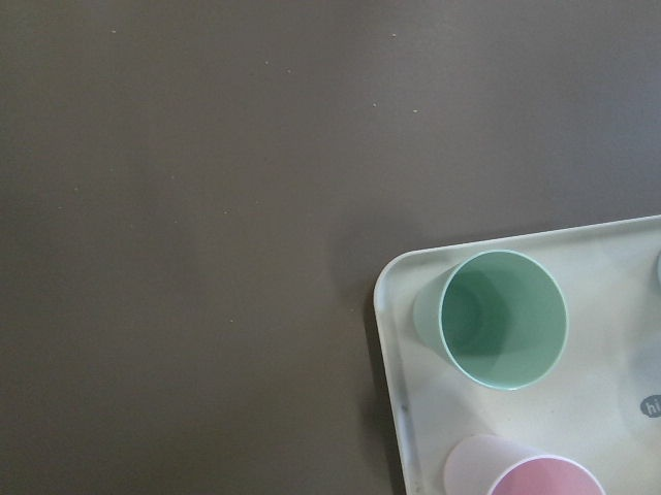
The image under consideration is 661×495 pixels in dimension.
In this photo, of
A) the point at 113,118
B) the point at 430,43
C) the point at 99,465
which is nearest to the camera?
the point at 99,465

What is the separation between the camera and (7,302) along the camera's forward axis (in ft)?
1.031

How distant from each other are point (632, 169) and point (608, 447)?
215 millimetres

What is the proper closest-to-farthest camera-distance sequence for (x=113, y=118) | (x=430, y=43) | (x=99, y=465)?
(x=99, y=465), (x=113, y=118), (x=430, y=43)

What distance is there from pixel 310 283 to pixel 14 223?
0.662 ft

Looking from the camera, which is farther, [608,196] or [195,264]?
[608,196]

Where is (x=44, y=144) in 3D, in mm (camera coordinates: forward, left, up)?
(328, 196, 72)

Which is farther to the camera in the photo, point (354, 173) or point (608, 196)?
point (608, 196)

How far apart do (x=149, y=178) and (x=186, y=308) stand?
94 mm

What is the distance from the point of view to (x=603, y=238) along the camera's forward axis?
0.370 meters

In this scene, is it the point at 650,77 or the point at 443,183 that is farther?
the point at 650,77

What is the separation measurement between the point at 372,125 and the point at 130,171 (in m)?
0.176

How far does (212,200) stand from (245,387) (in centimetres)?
13.1

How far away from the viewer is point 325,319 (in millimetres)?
339

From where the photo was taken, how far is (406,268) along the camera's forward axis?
0.345 m

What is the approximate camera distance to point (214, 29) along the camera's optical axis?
1.155ft

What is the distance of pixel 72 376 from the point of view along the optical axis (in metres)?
0.314

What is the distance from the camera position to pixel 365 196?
35.2cm

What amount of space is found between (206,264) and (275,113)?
12.0cm

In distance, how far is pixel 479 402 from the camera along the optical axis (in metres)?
0.345

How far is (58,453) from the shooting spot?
12.13 inches

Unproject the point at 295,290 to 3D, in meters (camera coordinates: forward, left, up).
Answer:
(0.338, 0.025, -0.028)

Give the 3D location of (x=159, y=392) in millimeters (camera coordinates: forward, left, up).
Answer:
(320, 114, -95)
